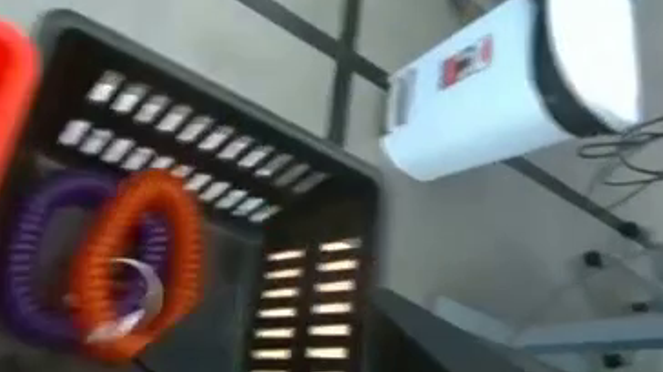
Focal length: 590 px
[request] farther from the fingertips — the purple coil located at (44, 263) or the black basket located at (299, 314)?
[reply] the purple coil
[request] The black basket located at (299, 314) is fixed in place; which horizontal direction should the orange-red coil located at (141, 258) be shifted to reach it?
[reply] right
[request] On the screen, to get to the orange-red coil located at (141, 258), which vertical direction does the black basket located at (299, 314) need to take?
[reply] up
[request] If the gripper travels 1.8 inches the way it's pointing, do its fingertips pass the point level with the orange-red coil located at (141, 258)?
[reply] no
